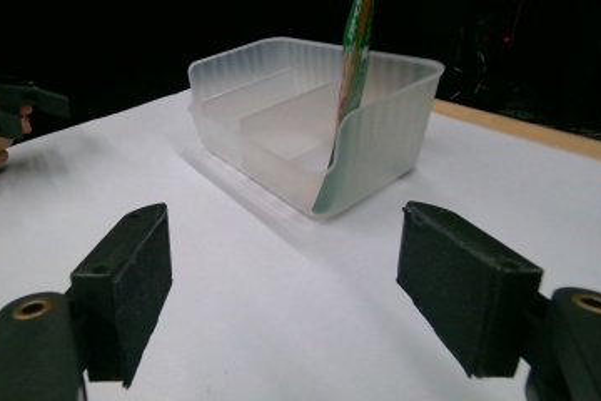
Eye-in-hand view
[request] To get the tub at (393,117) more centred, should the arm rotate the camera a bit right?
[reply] Yes
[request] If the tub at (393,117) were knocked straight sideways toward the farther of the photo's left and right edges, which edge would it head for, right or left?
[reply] Left
